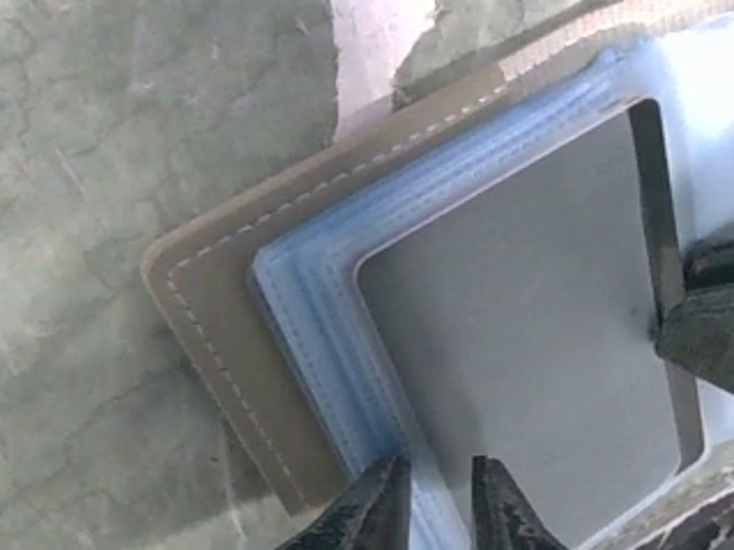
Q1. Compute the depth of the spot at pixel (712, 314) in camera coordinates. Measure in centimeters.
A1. about 14.4cm

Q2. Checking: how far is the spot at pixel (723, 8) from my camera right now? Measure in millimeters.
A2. about 146mm

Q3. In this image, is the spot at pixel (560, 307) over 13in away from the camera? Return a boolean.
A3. false

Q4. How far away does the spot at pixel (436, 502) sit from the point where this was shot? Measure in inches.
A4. about 6.1in

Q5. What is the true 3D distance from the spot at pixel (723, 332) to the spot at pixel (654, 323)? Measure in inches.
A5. about 0.6in

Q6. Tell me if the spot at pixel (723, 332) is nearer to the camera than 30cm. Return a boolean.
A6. true

